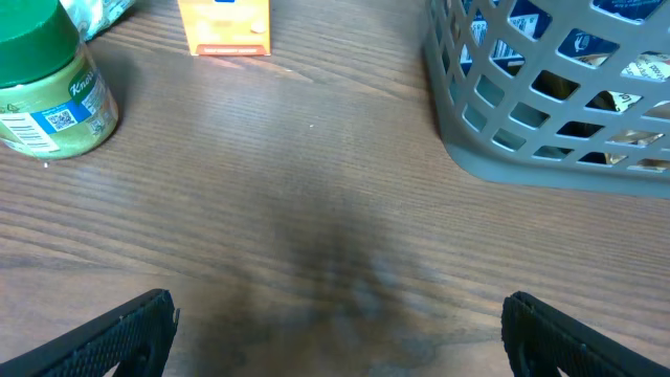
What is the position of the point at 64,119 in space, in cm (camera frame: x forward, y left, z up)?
(19.6, 15.9, 4.0)

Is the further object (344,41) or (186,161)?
(344,41)

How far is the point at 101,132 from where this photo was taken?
0.22 metres

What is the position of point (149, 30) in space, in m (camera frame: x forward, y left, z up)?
(0.297, 0.167, 0.140)

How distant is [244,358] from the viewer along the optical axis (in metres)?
0.17

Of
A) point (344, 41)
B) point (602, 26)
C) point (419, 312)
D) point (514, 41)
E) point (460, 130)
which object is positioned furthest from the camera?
point (344, 41)

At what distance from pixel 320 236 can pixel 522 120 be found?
14.9 centimetres

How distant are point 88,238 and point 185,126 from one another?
97 millimetres

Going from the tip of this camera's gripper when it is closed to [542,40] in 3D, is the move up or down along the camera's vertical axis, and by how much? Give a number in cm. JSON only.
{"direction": "up", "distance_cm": 10.6}

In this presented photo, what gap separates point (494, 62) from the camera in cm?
19.2

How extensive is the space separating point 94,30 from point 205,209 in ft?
0.65

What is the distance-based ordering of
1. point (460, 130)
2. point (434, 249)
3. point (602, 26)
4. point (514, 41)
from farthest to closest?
point (460, 130), point (434, 249), point (514, 41), point (602, 26)

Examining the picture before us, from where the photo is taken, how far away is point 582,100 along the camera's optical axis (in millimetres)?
188

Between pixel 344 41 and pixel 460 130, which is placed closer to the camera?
pixel 460 130

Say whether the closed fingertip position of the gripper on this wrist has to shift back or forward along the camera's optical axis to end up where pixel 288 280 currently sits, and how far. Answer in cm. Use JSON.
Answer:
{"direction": "forward", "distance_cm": 10.1}

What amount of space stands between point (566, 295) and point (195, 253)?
23.3 centimetres

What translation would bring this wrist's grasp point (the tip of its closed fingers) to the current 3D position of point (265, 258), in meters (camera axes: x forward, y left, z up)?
(0.106, 0.042, -0.007)

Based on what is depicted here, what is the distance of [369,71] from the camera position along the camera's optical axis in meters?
0.31

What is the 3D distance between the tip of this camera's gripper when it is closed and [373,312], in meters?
0.11

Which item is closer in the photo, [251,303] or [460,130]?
[251,303]

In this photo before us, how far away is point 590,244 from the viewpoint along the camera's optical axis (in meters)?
0.24

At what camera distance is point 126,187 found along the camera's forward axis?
8.38 inches

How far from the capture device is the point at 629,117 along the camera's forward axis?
0.650 ft

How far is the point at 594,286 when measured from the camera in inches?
8.77

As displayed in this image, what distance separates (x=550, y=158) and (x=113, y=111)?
302 millimetres

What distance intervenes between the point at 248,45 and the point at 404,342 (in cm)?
25.8

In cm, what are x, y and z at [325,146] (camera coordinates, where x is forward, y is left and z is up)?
(25.4, 1.0, 3.2)
